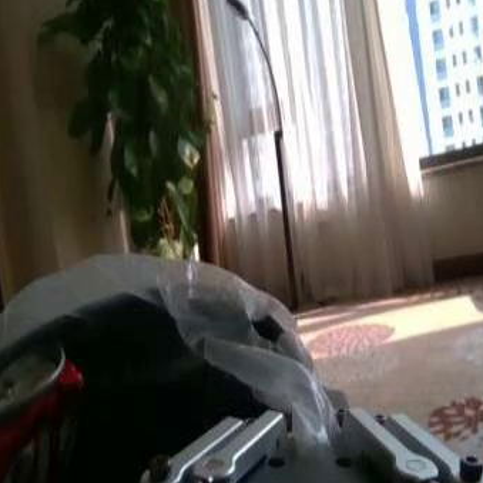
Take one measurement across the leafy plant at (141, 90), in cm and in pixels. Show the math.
Physical span ≈ 60.4 cm
Edges: (73, 112), (193, 74)
Apparent span = sqrt((193 - 73)^2 + (112 - 74)^2) = 126 px
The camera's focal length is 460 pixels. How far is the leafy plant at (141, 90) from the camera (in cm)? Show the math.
Depth = focal length * physical span / apparent span = 460 * 60.4 / 126 = 220.5 cm
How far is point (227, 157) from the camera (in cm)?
296.4
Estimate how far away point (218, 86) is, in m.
2.948
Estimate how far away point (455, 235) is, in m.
2.471
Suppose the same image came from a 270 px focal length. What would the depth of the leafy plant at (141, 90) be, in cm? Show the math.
Depth = focal length * physical span / apparent span = 270 * 60.4 / 126 = 129.4 cm
